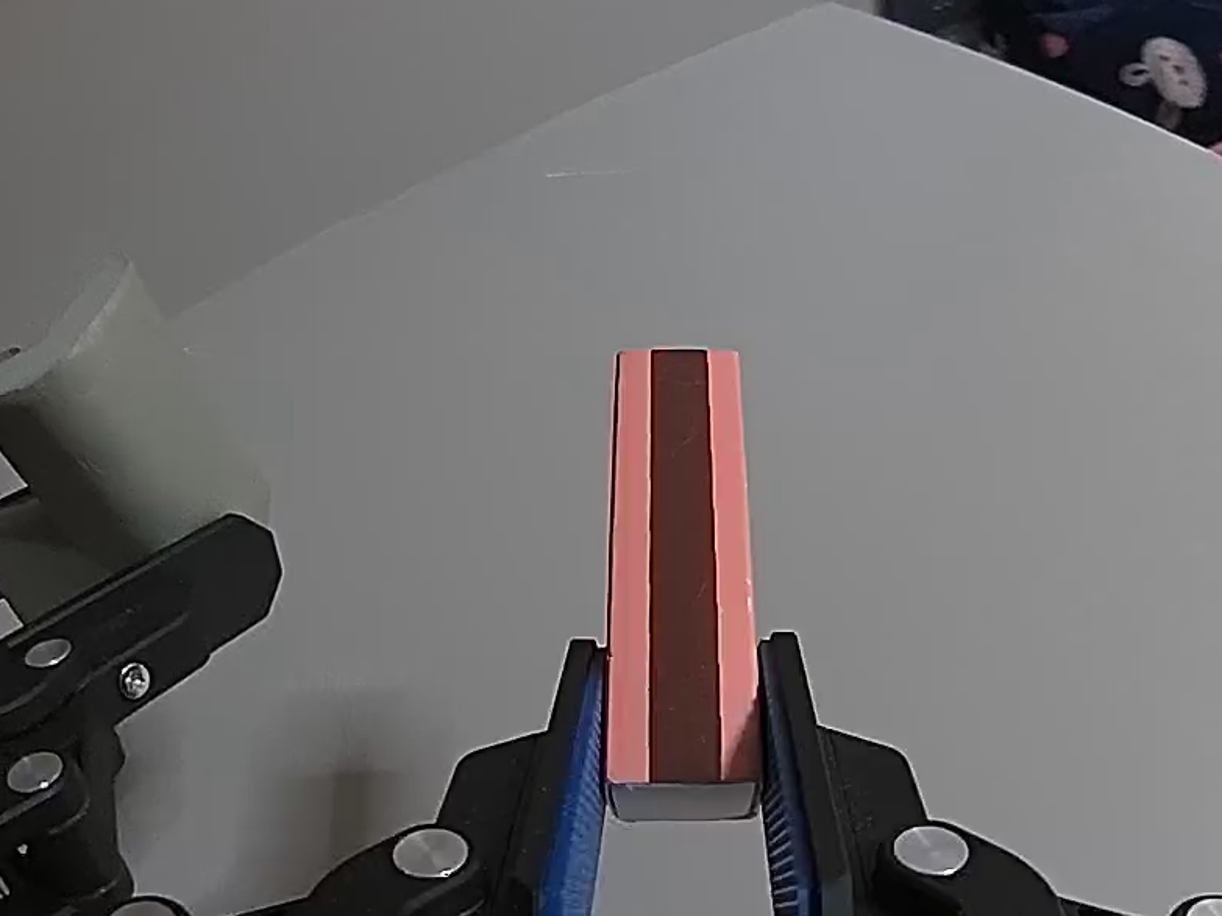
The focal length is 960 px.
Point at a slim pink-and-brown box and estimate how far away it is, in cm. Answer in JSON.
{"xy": [679, 570], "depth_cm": 12.0}
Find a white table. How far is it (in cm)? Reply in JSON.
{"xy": [1074, 398], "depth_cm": 27.5}
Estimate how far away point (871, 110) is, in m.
0.425
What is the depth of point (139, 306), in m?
0.131
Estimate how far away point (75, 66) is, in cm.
33.7
